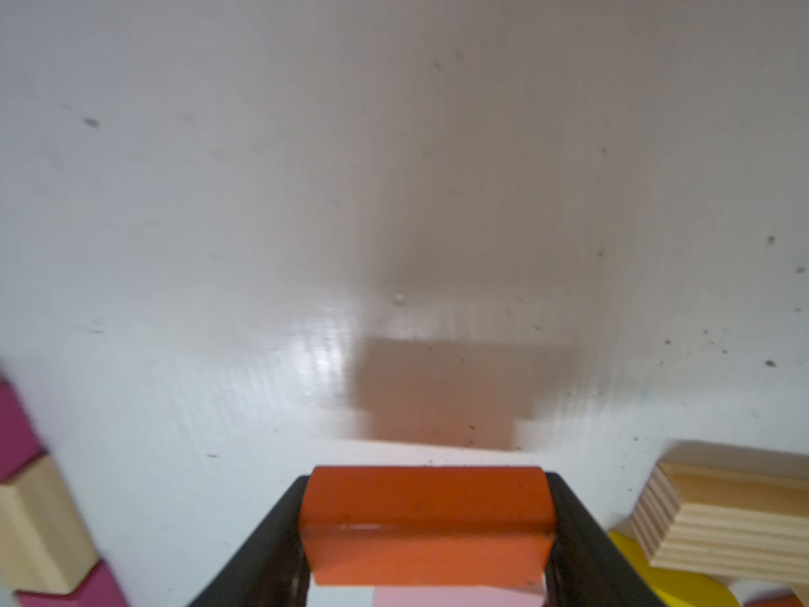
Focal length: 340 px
length estimate for the orange block at (395, 526)	0.059 m
the wood block at (716, 522) → the pink block at (104, 588) length	0.237 m
more distant: the orange block at (395, 526) or the pink block at (104, 588)	The pink block
